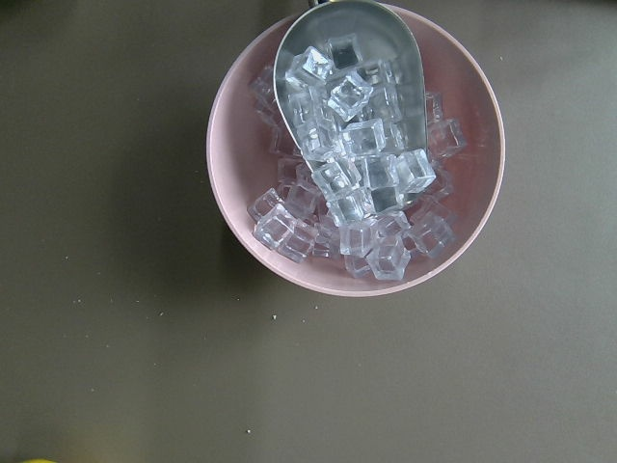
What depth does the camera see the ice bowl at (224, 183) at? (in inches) approx. 12.1 inches
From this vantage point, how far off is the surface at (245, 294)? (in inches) approx. 15.2 inches
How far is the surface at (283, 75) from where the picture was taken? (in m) approx. 0.299 metres
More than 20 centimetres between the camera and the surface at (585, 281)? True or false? true
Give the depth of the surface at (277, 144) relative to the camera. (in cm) approx. 36.8 centimetres
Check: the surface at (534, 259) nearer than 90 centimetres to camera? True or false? true
